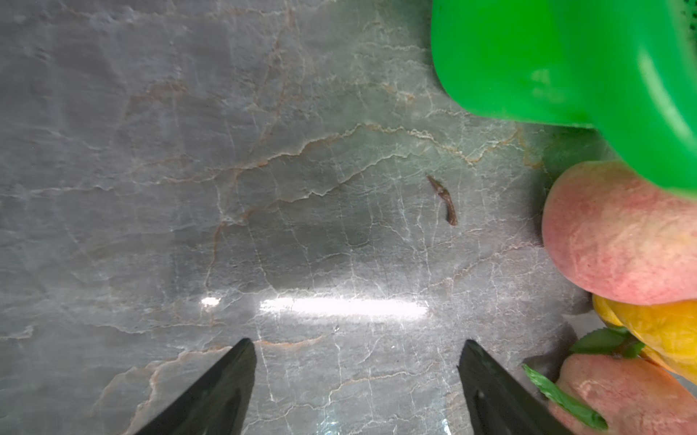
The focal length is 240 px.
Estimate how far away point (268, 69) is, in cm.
10.7
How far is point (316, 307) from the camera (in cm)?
13.2
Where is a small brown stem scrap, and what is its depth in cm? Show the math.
Location: (441, 191)
Endpoints: (435, 180), (456, 224)
Apparent size = √((456 − 435)² + (224 − 180)²) = 49 px
Physical size ≈ 2.8 cm
Depth = focal length × physical size / apparent size = 240 × 2.8 / 49 = 13.7 cm
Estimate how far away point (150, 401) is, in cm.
11.8
